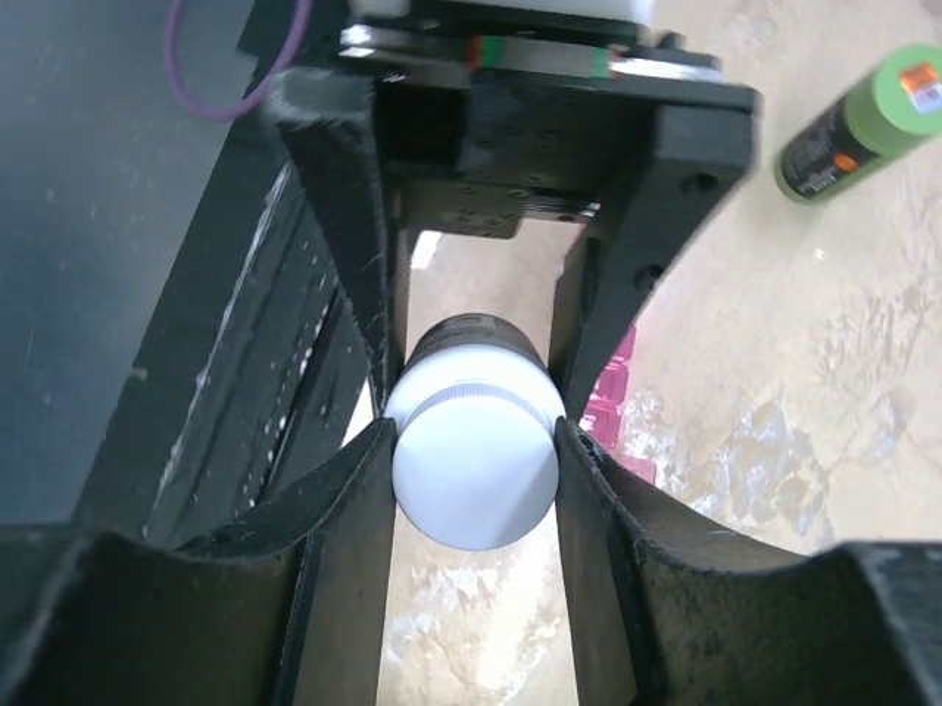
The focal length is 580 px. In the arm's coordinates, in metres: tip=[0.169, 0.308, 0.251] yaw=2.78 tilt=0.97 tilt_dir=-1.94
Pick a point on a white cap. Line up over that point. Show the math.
White cap: at (476, 411)
Where the gripper would land: (477, 431)
Gap right in the picture ≈ 0.000 m
Gap up in the picture ≈ 0.005 m
Picture right, in the arm's axes = (cos(yaw), sin(yaw)) = (cos(2.78), sin(2.78)) = (-0.935, 0.354)
Picture up, in the arm's axes = (-sin(yaw), cos(yaw)) = (-0.354, -0.935)
Move = gap right × picture right + gap up × picture up = 0.000 × (-0.935, 0.354) + 0.005 × (-0.354, -0.935) = (-0.002, -0.005) m
Target = tip + move = (0.169, 0.308) + (-0.002, -0.005) = (0.167, 0.303) m
Length of the move = √((-0.002)² + (-0.005)²) = 0.005 m
Lined up before moving (within 0.02 m)? 0.005 < 0.02, so yes
